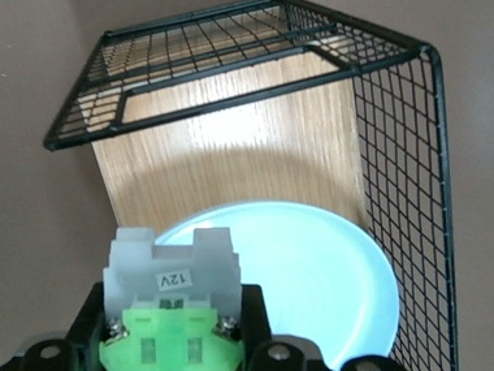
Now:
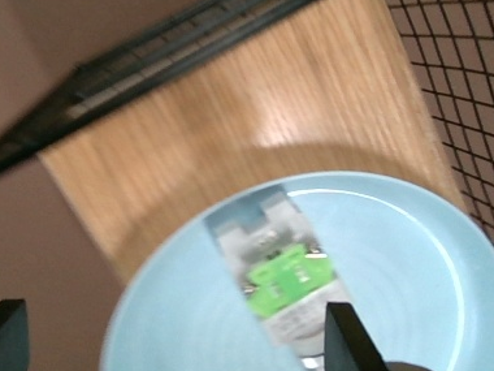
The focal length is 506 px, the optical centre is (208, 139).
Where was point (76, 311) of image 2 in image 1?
[52, 226]
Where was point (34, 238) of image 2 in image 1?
[33, 160]
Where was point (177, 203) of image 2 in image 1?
[169, 170]
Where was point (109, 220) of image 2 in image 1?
[119, 170]
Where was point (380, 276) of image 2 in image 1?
[295, 254]
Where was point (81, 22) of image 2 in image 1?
out of view
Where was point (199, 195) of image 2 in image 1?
[186, 169]
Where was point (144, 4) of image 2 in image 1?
out of view
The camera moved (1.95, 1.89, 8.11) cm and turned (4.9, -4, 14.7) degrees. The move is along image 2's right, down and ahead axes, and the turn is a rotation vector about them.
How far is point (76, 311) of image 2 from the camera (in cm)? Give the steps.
Same point in image 1: (52, 226)
Lens distortion: small
With the camera's turn undone = (52, 226) rotated by (-4.9, 4, -14.7) degrees = (119, 302)
Parallax in x = 119 − 76 = 43 px
Pixels from centre = 119 − 208 = -89 px
Depth = (focal length × move right − pixels from centre × move ahead) ÷ parallax = (506 × 1.95 − (-89) × 8.11) ÷ 43 = (986.7 − (-721.79)) ÷ 43 = 1708.49 ÷ 43 = 39.7 cm
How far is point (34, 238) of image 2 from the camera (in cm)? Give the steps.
Same point in image 1: (33, 160)
Lens distortion: small
With the camera's turn undone = (33, 160) rotated by (-4.9, 4, -14.7) degrees = (86, 241)
Parallax in x = 86 − 34 = 52 px
Pixels from centre = 86 − 208 = -122 px
Depth = (focal length × move right − pixels from centre × move ahead) ÷ parallax = (506 × 1.95 − (-122) × 8.11) ÷ 52 = (986.7 − (-989.42)) ÷ 52 = 1976.12 ÷ 52 = 38.0 cm
